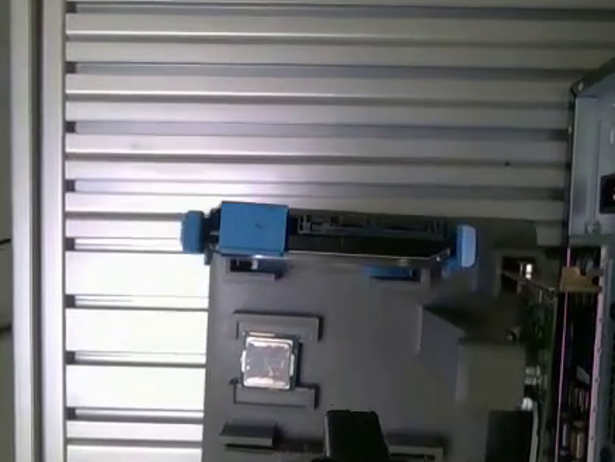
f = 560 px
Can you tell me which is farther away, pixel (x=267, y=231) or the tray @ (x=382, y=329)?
Probably the tray @ (x=382, y=329).
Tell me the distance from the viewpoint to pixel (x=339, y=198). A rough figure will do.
Its depth is about 38 centimeters.
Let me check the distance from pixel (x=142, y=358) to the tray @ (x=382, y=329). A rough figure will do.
The distance is about 17 centimeters.
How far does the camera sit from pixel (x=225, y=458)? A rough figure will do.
Looks like 37 centimeters.
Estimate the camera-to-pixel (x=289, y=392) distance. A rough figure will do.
36 centimeters.
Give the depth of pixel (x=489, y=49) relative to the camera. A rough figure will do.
The depth is 38 centimeters.
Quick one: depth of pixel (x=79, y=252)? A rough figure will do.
Maybe 38 centimeters.
